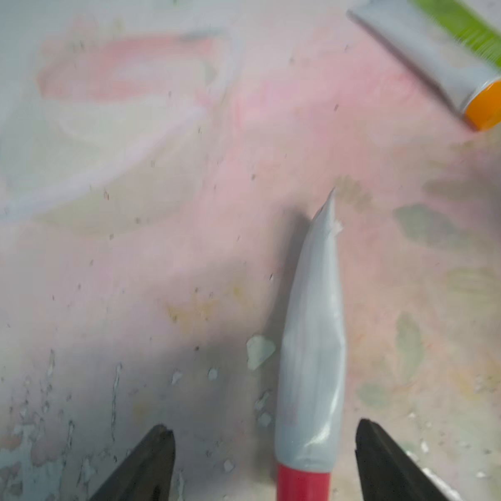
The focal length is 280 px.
Suppose a robot must pull the orange cap seen at (494, 103), not push it, so it ends up further off-centre in the image. Which side of the orange cap seen at (494, 103) should the gripper hold, right or left? -> right
If you crop this photo from the bottom edge upward, is the orange cap seen at (494, 103) the last of the two to be cut away, compared with the red cap seen at (299, 486)? -> yes
If the arm was aimed at the red cap seen at (299, 486) but stopped at the orange cap seen at (494, 103), on which side of its target did it miss, left or right? -> right
Subtracting the camera distance of the red cap seen at (299, 486) from that of the orange cap seen at (494, 103), is the result negative or positive? -> positive
Which would a lidar pulse from the camera bounce back from later: the green tube or the red cap seen at (299, 486)? -> the green tube
To drag a selection box from the center of the red cap seen at (299, 486) to the center of the green tube in top-origin pixel coordinates, would the y displacement be negative or positive? -> negative
